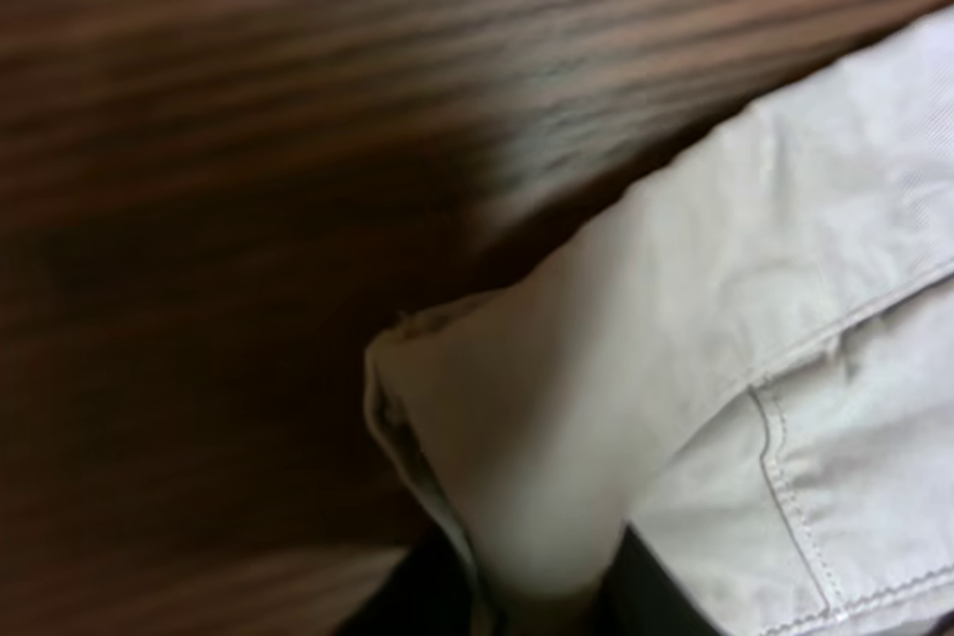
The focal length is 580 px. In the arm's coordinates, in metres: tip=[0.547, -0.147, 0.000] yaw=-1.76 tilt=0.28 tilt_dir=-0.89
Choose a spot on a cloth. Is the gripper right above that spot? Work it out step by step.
Cloth: at (778, 377)
Where the gripper would land: (530, 522)
Error right in the picture ≈ 0.044 m
Error up in the picture ≈ 0.023 m
Picture right, in the arm's axes = (cos(yaw), sin(yaw)) = (cos(-1.76), sin(-1.76)) = (-0.188, -0.982)
Picture up, in the arm's axes = (-sin(yaw), cos(yaw)) = (0.982, -0.188)
Move = error right × picture right + error up × picture up = 0.044 × (-0.188, -0.982) + 0.023 × (0.982, -0.188) = (0.014, -0.048) m
Goal = tip + move = (0.547, -0.147) + (0.014, -0.048) = (0.561, -0.195) m
Distance to move = √(0.014² + (-0.048)²) = 0.050 m
Lined up (within 0.02 m)? 0.050 ≥ 0.02, so no
